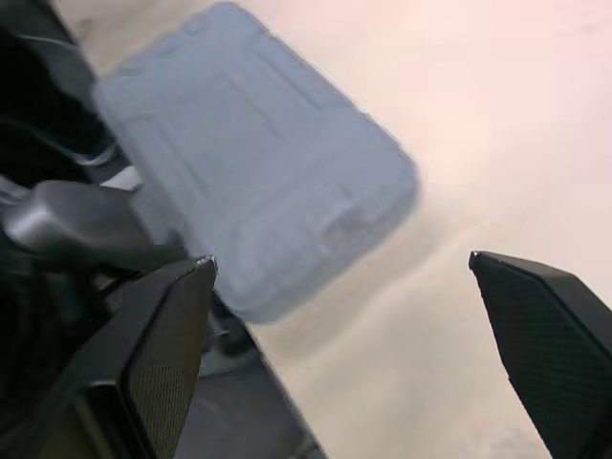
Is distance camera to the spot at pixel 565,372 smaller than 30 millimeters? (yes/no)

No.

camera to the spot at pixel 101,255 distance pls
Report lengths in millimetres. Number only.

364

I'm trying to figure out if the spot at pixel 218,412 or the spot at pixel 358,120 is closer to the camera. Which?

spot at pixel 358,120

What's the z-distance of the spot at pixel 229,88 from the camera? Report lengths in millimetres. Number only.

217

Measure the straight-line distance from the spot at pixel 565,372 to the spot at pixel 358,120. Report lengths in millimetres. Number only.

149

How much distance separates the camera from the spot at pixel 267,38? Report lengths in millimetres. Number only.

229

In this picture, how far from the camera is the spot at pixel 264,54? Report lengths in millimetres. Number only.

224

